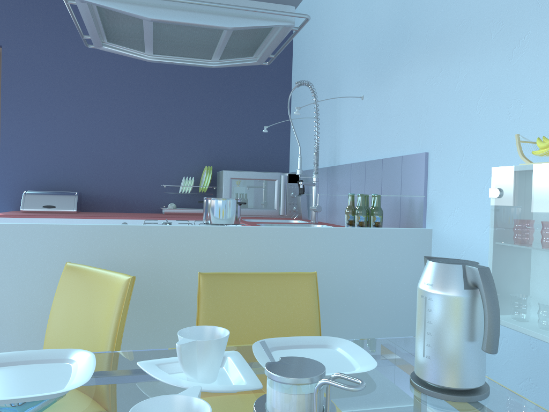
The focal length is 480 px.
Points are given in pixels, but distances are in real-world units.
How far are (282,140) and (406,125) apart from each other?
1.97m

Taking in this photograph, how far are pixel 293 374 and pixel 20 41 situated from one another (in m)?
3.77

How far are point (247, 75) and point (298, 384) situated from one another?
3.60 metres

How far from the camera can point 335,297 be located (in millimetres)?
1874

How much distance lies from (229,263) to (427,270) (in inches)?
40.9

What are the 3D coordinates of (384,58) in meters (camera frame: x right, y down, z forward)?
(0.56, -0.75, 2.43)

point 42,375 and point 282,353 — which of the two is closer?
point 42,375

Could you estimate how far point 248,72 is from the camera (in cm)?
399

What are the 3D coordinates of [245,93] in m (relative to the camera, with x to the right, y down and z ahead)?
(-0.24, -0.95, 3.98)

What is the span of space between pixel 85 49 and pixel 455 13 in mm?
2869

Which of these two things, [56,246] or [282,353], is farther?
[56,246]

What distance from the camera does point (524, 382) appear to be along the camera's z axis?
147cm

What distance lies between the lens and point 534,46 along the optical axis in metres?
1.46

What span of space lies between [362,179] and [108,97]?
7.26 feet

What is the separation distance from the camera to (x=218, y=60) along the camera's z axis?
7.55 ft

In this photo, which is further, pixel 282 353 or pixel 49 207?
pixel 49 207

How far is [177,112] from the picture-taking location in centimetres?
385

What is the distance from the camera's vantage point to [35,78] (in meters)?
3.59

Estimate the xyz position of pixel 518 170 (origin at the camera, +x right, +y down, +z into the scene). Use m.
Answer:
(0.67, -0.10, 1.29)

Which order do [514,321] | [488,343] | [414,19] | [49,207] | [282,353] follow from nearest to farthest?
[488,343], [282,353], [514,321], [414,19], [49,207]

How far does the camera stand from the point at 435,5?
78.4 inches

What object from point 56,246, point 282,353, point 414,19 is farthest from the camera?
point 414,19

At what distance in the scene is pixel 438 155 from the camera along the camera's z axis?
1942mm
